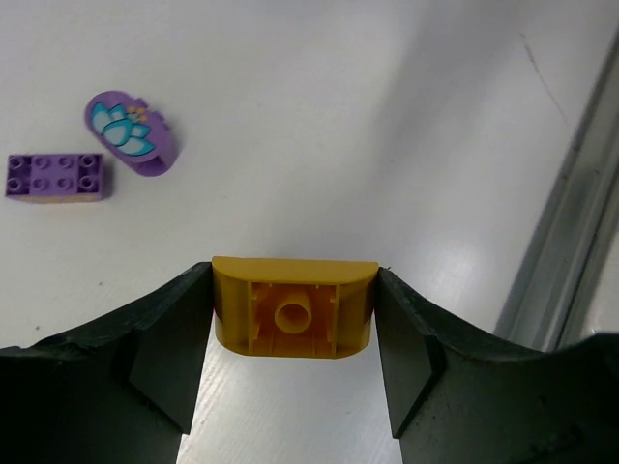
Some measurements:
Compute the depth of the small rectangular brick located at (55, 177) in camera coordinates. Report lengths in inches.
10 inches
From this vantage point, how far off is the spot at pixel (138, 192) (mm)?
289 millimetres
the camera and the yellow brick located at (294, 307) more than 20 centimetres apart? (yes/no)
No
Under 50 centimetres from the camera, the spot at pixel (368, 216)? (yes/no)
Yes
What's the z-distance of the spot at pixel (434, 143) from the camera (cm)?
33 centimetres
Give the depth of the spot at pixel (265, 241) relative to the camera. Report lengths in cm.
29 centimetres
